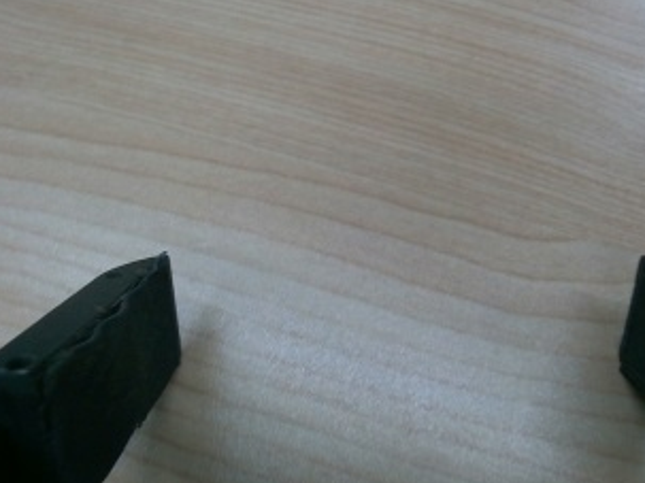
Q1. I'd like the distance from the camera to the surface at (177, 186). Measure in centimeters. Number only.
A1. 11.9

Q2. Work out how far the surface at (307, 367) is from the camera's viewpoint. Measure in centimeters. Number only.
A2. 9.7

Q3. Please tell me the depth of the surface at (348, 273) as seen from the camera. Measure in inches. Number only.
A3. 4.1

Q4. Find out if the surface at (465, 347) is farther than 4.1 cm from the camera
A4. yes

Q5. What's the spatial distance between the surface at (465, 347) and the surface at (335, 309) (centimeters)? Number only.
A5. 2.9

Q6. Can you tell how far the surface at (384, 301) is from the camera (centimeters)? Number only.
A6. 10.2

